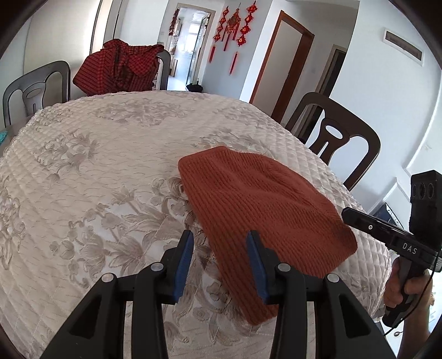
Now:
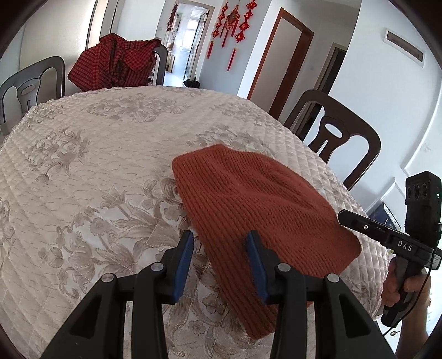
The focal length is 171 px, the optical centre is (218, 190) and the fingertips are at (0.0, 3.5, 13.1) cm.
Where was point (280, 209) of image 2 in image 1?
[278, 205]
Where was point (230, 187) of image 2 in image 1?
[232, 185]
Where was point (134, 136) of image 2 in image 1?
[141, 138]
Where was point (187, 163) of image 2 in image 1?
[192, 163]
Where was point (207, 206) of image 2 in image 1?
[211, 202]
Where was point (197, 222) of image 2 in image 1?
[201, 217]
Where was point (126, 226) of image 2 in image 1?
[136, 220]
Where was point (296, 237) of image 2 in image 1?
[294, 231]
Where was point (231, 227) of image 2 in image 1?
[232, 220]
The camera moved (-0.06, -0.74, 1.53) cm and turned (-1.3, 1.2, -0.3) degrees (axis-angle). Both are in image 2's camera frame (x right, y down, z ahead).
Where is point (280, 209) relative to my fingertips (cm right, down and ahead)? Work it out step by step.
Same point in image 1: (278, 205)
Lens distortion: small
Without the rotation = (278, 205) rotated by (1.3, -1.2, 0.3) degrees = (274, 201)
Shift in y = 201 − 209 = -8 px, too small to triangulate
Estimated depth ≈ 15.9 cm
Right of the camera ≈ 6.1 cm
Down from the camera ≈ 1.8 cm
Offset = (right, down, depth) − fingertips = (6.1, 1.8, 15.9) − (0.0, 3.5, 13.1) = (6.1, -1.7, 2.8) cm
Between the fingers? no
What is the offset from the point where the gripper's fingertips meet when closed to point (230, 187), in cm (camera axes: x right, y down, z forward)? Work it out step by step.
Same point in image 1: (232, 185)
Lens distortion: small
Without the rotation = (232, 185) rotated by (1.3, -1.2, 0.3) degrees = (228, 181)
Shift in y = 181 − 187 = -6 px, too small to triangulate
Estimated depth ≈ 16.9 cm
Right of the camera = (x − centre x) × depth / focal length = (230 − 218) × 16.9 / 171 = 1.2 cm
Down from the camera = (y − centre y) × depth / focal length = (187 − 190) × 16.9 / 171 = -0.3 cm
Offset = (right, down, depth) − fingertips = (1.2, -0.3, 16.9) − (0.0, 3.5, 13.1) = (1.2, -3.8, 3.8) cm
Between the fingers? no
